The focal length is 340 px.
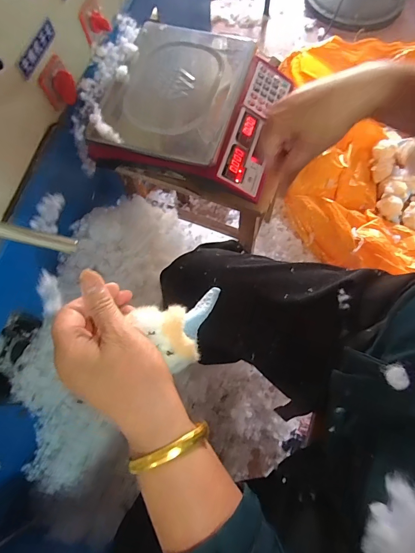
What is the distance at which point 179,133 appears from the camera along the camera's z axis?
563 millimetres

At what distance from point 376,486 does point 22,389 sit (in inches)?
23.07

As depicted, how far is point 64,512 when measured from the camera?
71.5 cm

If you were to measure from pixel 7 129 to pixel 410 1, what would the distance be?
5.571 feet

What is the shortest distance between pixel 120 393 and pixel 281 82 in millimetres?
661

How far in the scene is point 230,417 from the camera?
2.853ft

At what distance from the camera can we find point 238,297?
1.470 feet

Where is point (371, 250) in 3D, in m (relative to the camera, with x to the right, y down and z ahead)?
(0.458, -0.073, 0.928)

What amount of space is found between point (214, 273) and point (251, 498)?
257 millimetres

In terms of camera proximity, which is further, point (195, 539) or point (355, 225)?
point (355, 225)

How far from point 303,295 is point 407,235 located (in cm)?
78.1

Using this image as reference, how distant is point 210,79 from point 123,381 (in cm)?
56.2

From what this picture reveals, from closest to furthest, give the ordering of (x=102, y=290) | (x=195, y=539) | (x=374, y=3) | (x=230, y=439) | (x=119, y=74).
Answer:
1. (x=195, y=539)
2. (x=102, y=290)
3. (x=119, y=74)
4. (x=230, y=439)
5. (x=374, y=3)

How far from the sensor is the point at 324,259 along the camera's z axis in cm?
100.9

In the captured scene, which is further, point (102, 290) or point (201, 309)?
point (201, 309)

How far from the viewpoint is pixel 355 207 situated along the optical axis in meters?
1.051

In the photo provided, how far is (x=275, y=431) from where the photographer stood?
2.812 feet

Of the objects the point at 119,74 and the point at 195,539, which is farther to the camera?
the point at 119,74

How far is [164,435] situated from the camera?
0.233 m

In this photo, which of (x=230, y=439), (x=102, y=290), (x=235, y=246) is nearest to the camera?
(x=102, y=290)

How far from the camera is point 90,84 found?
587 mm

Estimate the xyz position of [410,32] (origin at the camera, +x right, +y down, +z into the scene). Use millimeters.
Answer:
(876, -1055, 1402)

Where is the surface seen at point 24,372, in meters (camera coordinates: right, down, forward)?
(-0.317, 0.166, 0.622)
